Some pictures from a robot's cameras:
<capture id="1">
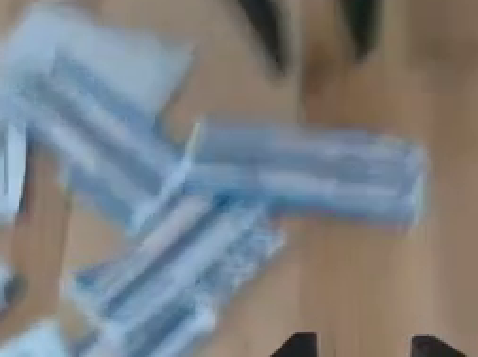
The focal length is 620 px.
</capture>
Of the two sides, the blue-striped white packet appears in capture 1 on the right.
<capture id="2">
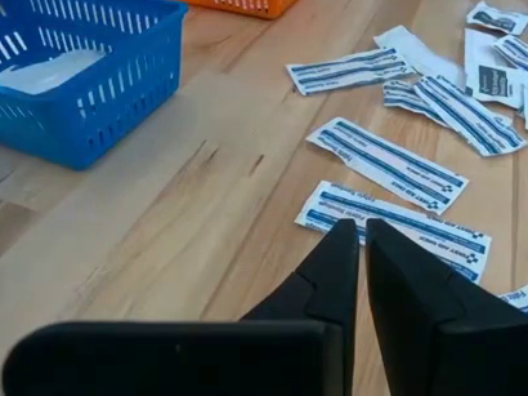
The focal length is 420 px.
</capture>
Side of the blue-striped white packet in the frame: right.
